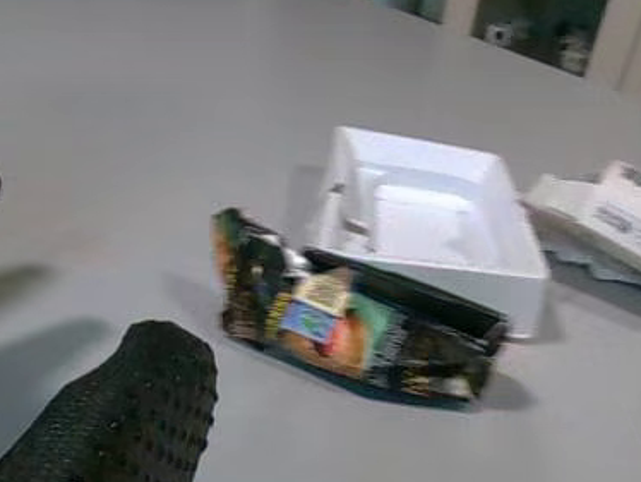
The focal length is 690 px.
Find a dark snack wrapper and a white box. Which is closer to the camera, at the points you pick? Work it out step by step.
Dark snack wrapper: at (345, 318), depth ≈ 25.9 cm
White box: at (425, 211), depth ≈ 39.8 cm
Comparison: 25.9 < 39.8
Closer to the camera: dark snack wrapper
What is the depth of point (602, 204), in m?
0.33
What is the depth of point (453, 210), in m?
0.41
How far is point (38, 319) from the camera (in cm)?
26.2
